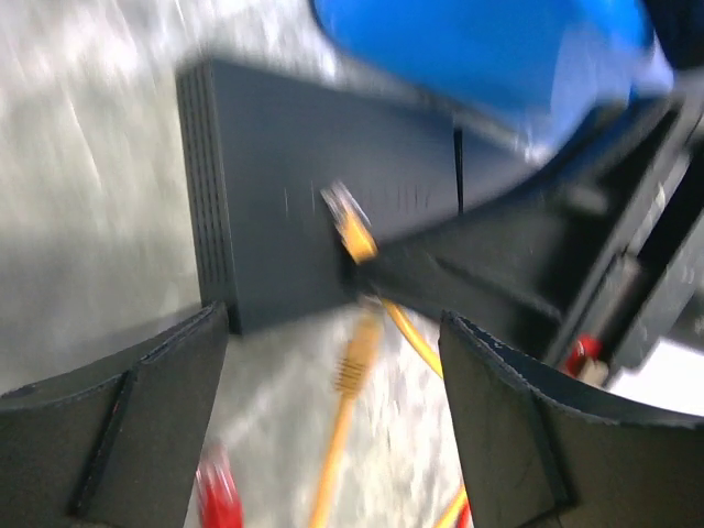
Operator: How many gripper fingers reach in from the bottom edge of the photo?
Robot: Two fingers
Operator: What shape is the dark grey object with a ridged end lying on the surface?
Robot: It is a rectangular box shape.
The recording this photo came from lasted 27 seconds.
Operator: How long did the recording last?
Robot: The recording lasted 27 seconds.
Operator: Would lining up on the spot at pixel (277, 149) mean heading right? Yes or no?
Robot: no
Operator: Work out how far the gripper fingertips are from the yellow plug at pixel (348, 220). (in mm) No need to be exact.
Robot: approx. 48 millimetres
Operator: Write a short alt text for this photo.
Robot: Blurry robot gripper view of coloured cables and a dark box
